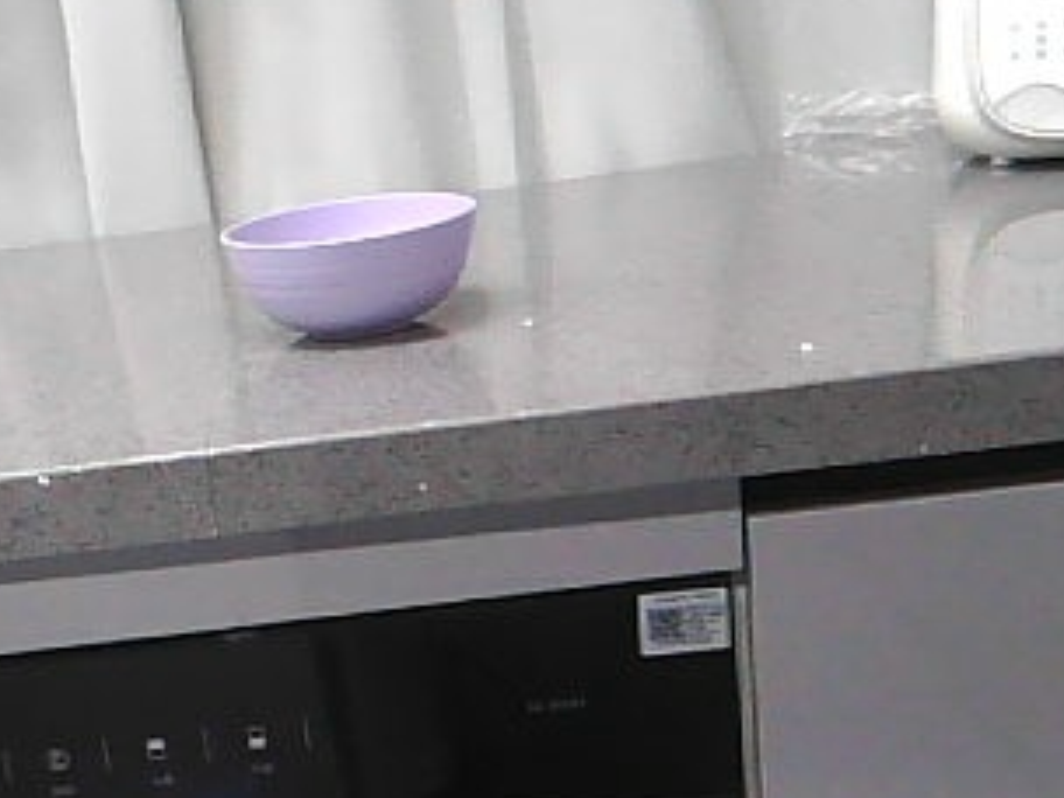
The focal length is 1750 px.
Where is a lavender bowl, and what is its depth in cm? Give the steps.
Pixel: (355, 264)
Opposite edges: (242, 283), (467, 250)
Span in the image = sqrt((467 - 242)^2 + (283 - 250)^2) = 227 px
Real span ≈ 11.5 cm
Distance = focal length * real span / span in the image = 1750 * 11.5 / 227 = 88.7 cm
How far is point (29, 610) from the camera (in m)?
0.786
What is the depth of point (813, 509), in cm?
76.8
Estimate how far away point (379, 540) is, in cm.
76.8
